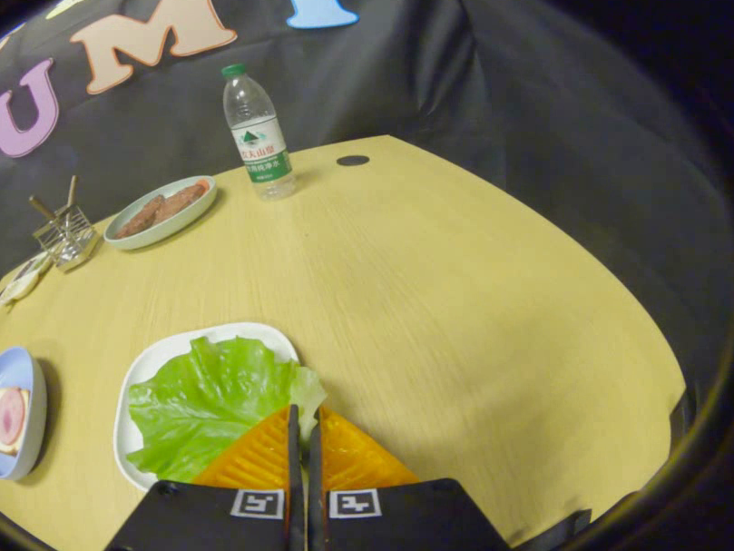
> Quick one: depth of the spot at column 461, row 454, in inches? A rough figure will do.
Somewhere near 5 inches.
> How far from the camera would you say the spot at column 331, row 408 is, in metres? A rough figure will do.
Estimated at 0.16 metres.
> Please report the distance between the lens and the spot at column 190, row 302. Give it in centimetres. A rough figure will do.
Maybe 24 centimetres.
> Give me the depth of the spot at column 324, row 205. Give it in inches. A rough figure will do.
Approximately 15 inches.
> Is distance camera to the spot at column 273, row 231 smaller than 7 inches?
Nope
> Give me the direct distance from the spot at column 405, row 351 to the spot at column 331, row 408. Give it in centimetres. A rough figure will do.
Roughly 6 centimetres.
